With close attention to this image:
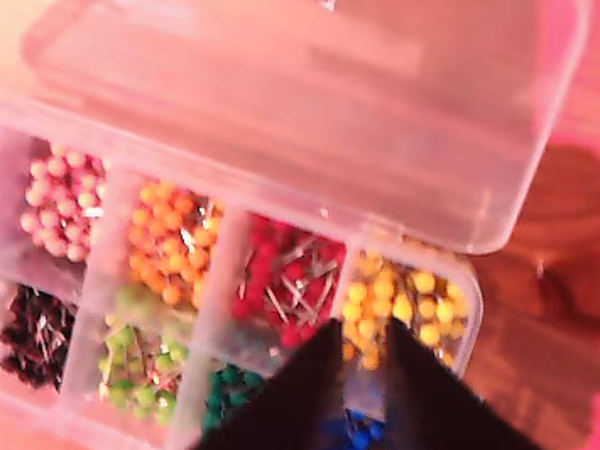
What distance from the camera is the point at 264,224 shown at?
15.8cm

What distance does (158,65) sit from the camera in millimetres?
164

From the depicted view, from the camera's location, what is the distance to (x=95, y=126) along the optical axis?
0.538 feet

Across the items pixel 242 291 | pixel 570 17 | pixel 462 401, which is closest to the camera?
pixel 462 401

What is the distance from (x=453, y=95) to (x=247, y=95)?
4.3 centimetres

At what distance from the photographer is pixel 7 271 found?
6.70 inches

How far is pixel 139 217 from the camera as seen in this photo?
163 mm

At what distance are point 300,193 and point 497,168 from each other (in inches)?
1.54

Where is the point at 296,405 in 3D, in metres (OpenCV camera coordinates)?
(0.000, 0.023, 0.100)

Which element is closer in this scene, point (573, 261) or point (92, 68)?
point (573, 261)

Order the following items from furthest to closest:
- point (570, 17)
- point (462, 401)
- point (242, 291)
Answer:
point (242, 291)
point (570, 17)
point (462, 401)

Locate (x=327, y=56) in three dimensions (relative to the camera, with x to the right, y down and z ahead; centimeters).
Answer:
(0.5, -3.4, 15.3)

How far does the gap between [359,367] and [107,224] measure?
0.060 m

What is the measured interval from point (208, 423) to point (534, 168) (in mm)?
86

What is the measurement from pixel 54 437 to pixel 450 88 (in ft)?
0.414

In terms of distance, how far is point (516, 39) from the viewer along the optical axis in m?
0.141

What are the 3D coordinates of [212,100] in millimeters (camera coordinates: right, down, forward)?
(-19, -26, 162)

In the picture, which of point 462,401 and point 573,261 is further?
point 573,261

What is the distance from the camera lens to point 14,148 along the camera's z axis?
0.544ft

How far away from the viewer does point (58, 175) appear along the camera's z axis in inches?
6.59

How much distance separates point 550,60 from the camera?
0.460ft
